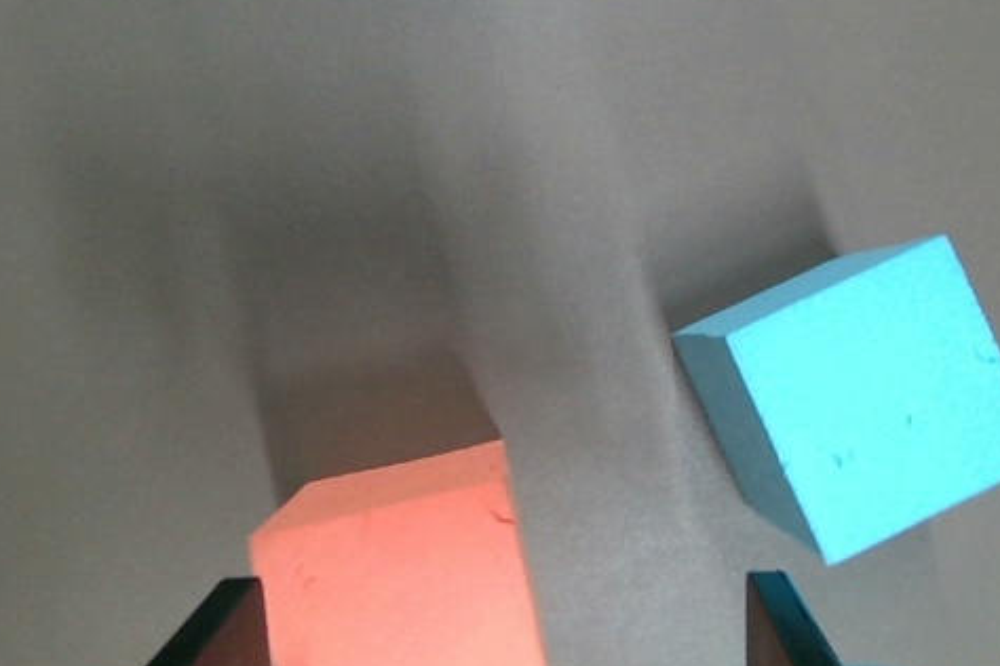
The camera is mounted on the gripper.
Q: In the image from the wrist camera, what shift lines the gripper up on the sky blue block at (x=863, y=395), in centimetres?
A: Right by 8.0 centimeters, up by 3.3 centimeters
Q: Please estimate how far the sky blue block at (x=863, y=395) lies ahead of the gripper tips along its pointing axis. I need it in centimetres.
A: About 2.6 centimeters
